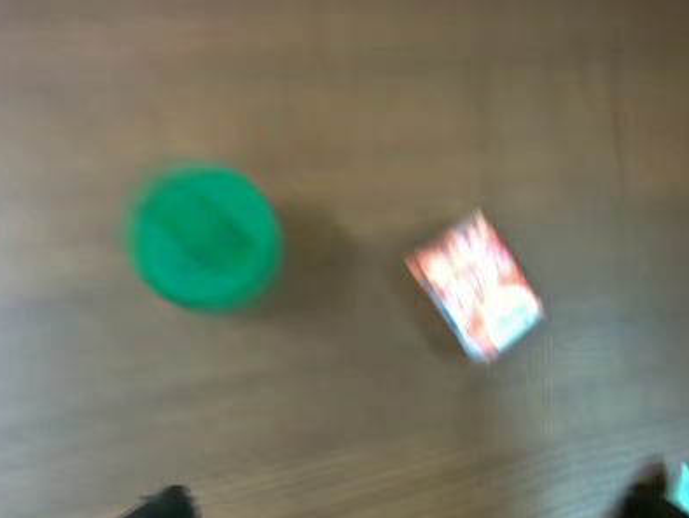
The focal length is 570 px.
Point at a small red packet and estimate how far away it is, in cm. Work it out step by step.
Location: (467, 272)
Opposite edges: (442, 313), (514, 263)
Size in pixels = √((514 - 442)² + (313 - 263)²) = 88 px
Actual size ≈ 5.5 cm
Depth = focal length · actual size / size in pixels = 570 · 5.5 / 88 = 35.6 cm
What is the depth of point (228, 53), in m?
0.349
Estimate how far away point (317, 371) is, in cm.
34.9
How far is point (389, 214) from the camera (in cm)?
36.8
